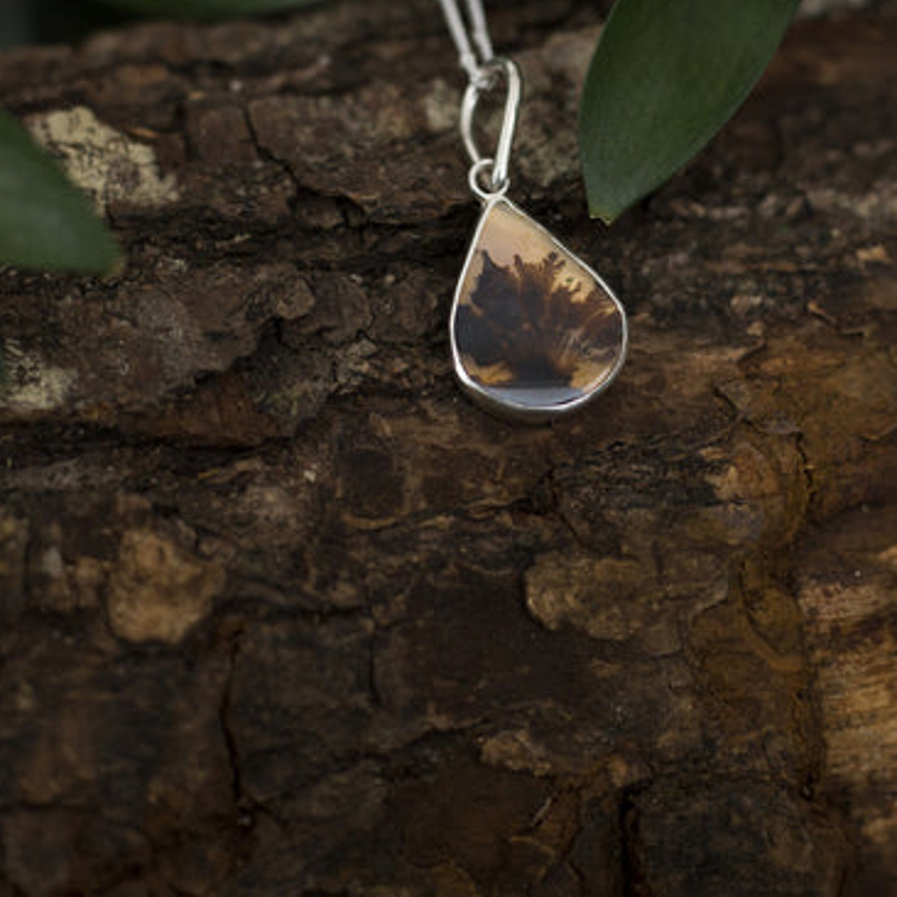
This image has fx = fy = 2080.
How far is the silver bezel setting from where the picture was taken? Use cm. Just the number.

17.5

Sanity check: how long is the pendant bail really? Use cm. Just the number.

1.3

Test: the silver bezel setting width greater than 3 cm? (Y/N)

N

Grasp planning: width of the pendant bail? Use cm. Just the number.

0.5

